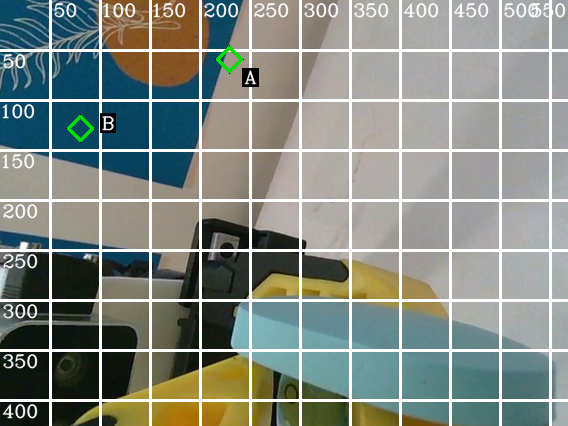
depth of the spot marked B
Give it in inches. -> 24.6 inches
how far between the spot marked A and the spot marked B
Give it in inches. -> 9.9 inches
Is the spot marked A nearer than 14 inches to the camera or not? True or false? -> false
